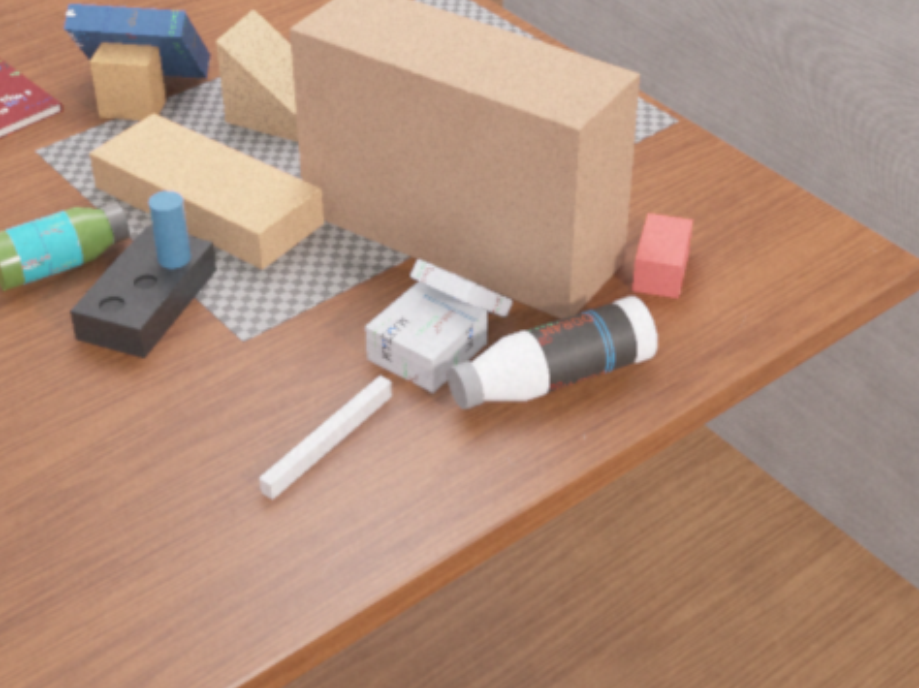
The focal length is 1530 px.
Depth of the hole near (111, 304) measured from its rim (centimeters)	0.4 centimeters
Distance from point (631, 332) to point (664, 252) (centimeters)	10.5 centimeters
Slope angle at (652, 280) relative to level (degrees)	90°
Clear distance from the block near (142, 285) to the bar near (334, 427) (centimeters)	15.4 centimeters
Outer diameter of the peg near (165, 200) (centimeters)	2.4 centimeters
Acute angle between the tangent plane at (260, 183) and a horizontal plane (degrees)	0°
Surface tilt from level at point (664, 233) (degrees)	0°
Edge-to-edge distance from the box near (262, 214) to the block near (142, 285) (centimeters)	2.1 centimeters
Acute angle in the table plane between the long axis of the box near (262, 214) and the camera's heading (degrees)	54°
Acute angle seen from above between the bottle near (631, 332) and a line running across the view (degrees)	26°
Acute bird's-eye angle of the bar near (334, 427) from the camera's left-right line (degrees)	53°
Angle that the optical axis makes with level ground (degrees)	42°
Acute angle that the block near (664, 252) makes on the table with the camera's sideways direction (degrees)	75°
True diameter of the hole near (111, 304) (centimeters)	1.9 centimeters
